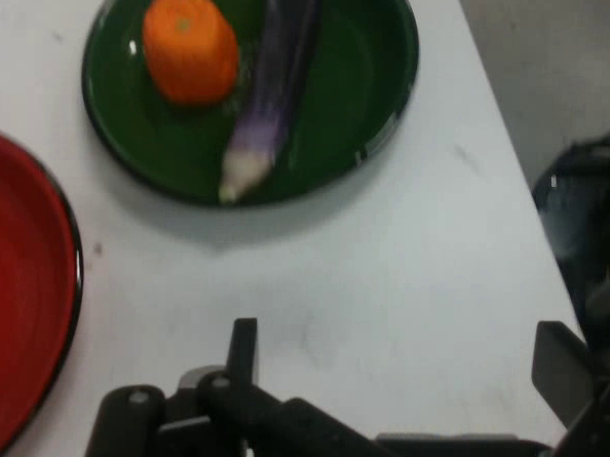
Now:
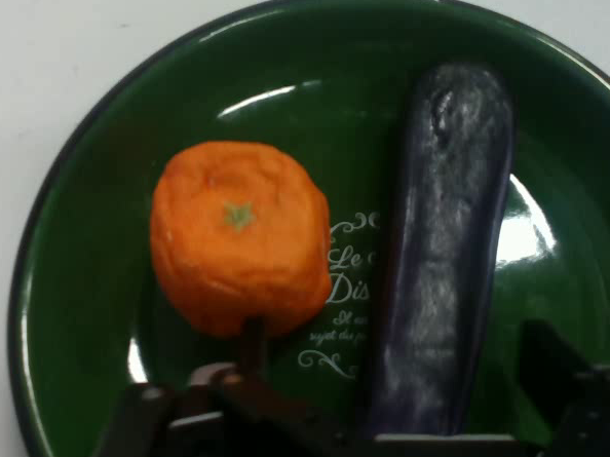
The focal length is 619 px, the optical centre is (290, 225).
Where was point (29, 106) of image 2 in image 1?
[76, 2]
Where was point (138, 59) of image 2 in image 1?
out of view
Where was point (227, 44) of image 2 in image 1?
out of view
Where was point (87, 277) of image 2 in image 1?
[113, 70]
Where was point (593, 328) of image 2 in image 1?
[366, 84]
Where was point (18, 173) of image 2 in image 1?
[73, 35]
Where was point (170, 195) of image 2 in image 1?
[150, 20]
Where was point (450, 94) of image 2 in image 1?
out of view
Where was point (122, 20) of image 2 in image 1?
out of view
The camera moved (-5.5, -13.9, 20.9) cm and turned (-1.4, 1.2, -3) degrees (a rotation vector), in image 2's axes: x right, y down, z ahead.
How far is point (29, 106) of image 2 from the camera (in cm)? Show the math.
In image 1: (76, 2)
Lens distortion: small
With the camera's turn undone = (76, 2) rotated by (1.4, -1.2, 3) degrees = (72, -28)
Shift in y = -28 - 106 = -134 px
Pixels from centre = -28 - 225 = -253 px
Depth = (focal length · move down - pixels from centre · move ahead) / shift = (619 · (-13.9) - (-253) · 20.9) / (-134) = (-8604.1 - (-5287.7)) / (-134) = -3316.4 / (-134) = 24.7 cm
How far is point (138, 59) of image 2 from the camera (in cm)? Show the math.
In image 1: out of view, so can't triangulate
Depth ≈ 26.2 cm
